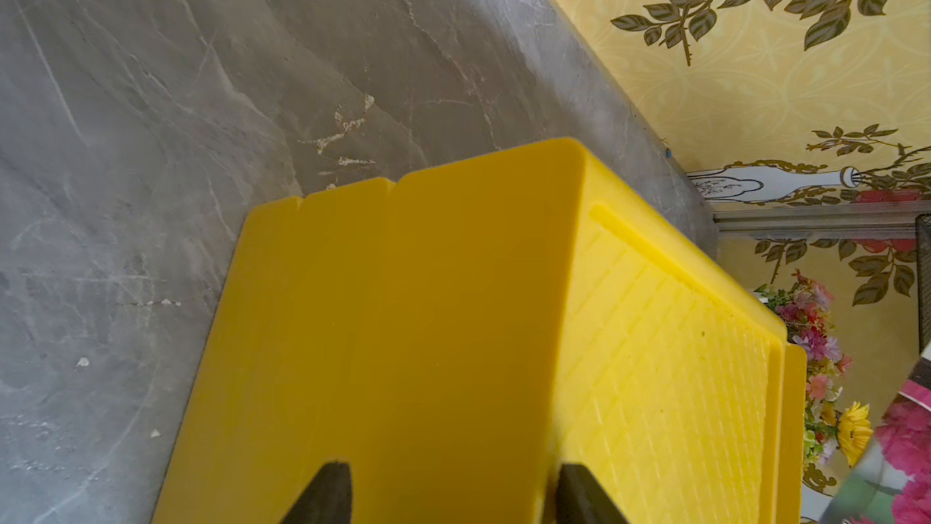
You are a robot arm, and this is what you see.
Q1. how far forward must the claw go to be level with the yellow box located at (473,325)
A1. Close to 1.7 cm.

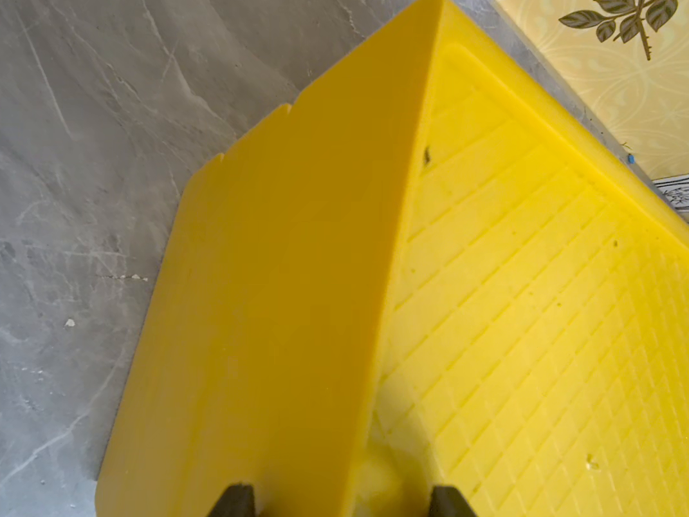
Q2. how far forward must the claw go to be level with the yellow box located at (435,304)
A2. Close to 2.2 cm.

